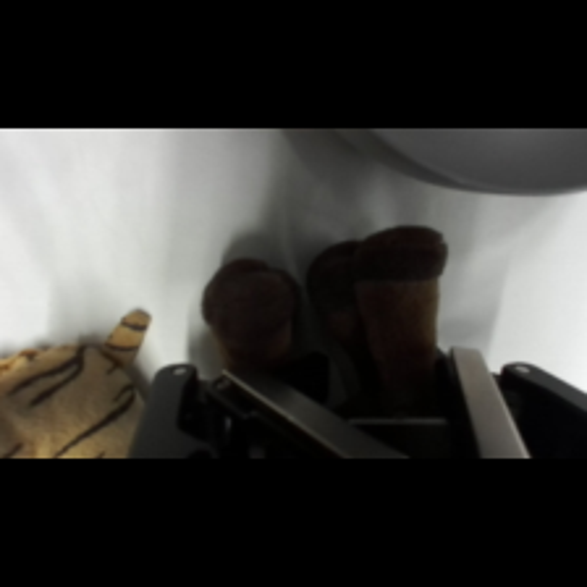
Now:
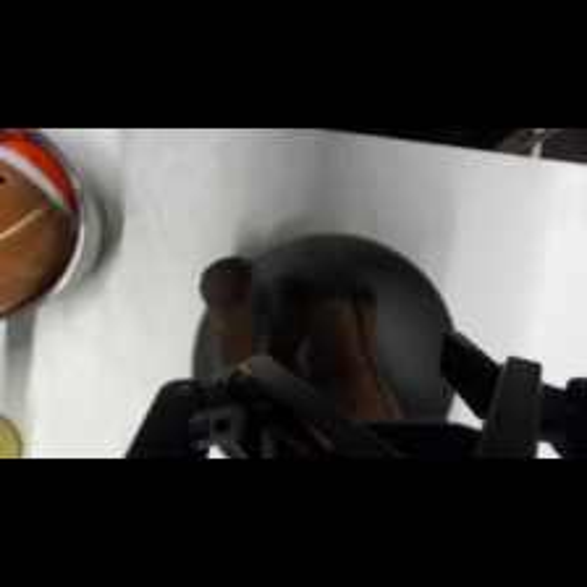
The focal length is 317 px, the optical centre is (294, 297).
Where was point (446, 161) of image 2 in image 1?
out of view
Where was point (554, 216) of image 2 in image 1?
out of view
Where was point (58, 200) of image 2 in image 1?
out of view
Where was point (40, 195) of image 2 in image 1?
out of view
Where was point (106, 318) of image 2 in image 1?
out of view
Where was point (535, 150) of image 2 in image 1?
out of view
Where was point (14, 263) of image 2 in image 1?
out of view
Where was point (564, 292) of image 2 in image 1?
out of view
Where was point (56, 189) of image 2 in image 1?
out of view
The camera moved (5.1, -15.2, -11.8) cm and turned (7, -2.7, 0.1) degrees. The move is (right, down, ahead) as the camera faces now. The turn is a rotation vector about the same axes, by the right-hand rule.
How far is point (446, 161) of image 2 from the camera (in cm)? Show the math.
Match in image 1: out of view, so can't triangulate
Depth by eye ≈ 26.0 cm
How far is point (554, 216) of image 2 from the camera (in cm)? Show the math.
Match in image 1: out of view, so can't triangulate
Depth by eye ≈ 26.9 cm
